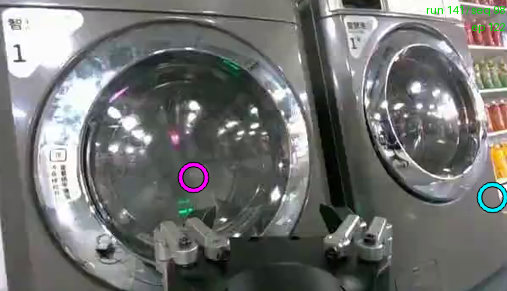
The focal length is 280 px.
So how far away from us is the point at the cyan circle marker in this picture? 40.0 in
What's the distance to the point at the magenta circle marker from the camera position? 24.4 in
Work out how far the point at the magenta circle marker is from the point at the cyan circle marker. 43.3 in
